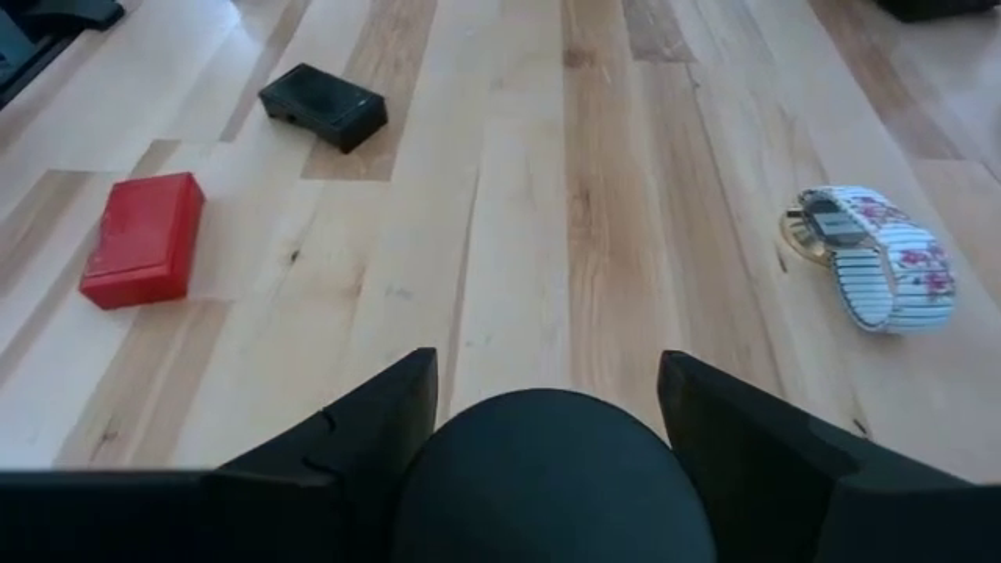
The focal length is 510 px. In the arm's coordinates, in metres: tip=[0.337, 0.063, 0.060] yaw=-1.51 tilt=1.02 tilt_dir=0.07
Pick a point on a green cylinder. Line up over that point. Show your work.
Green cylinder: at (549, 469)
Spot straight below the gripper: (537, 480)
Gap right in the picture ≈ -0.004 m
Gap up in the picture ≈ -0.029 m (measured in the arm's xy plane; from this camera angle, the point appears above the landing spot)
Picture right, in the arm's axes = (cos(yaw), sin(yaw)) = (cos(-1.51), sin(-1.51)) = (0.061, -0.998)
Picture up, in the arm's axes = (-sin(yaw), cos(yaw)) = (0.998, 0.061)
Move = gap right × picture right + gap up × picture up = -0.004 × (0.061, -0.998) + (-0.029) × (0.998, 0.061) = (-0.029, 0.002) m
New position = tip + move = (0.337, 0.063) + (-0.029, 0.002) = (0.308, 0.065) m
Distance to move = √((-0.029)² + 0.002²) = 0.029 m
Lined up already (within 0.02 m)? 0.029 ≥ 0.02, so no
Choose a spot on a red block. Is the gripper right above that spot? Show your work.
Red block: at (143, 238)
Spot straight below the gripper: (537, 480)
Gap right in the picture ≈ -0.161 m
Gap up in the picture ≈ 0.092 m
Picture right, in the arm's axes = (cos(yaw), sin(yaw)) = (cos(-1.51), sin(-1.51)) = (0.061, -0.998)
Picture up, in the arm's axes = (-sin(yaw), cos(yaw)) = (0.998, 0.061)
Move = gap right × picture right + gap up × picture up = -0.161 × (0.061, -0.998) + 0.092 × (0.998, 0.061) = (0.082, 0.166) m
New position = tip + move = (0.337, 0.063) + (0.082, 0.166) = (0.419, 0.229) m
Distance to move = √(0.082² + 0.166²) = 0.185 m
Lined up (within 0.02 m)? 0.185 ≥ 0.02, so no
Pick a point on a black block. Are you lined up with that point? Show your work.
Black block: at (324, 105)
Spot straight below the gripper: (537, 480)
Gap right in the picture ≈ -0.104 m
Gap up in the picture ≈ 0.183 m
Picture right, in the arm's axes = (cos(yaw), sin(yaw)) = (cos(-1.51), sin(-1.51)) = (0.061, -0.998)
Picture up, in the arm's axes = (-sin(yaw), cos(yaw)) = (0.998, 0.061)
Move = gap right × picture right + gap up × picture up = -0.104 × (0.061, -0.998) + 0.183 × (0.998, 0.061) = (0.176, 0.115) m
New position = tip + move = (0.337, 0.063) + (0.176, 0.115) = (0.513, 0.178) m
Distance to move = √(0.176² + 0.115²) = 0.210 m
Lined up (within 0.02 m)? 0.210 ≥ 0.02, so no
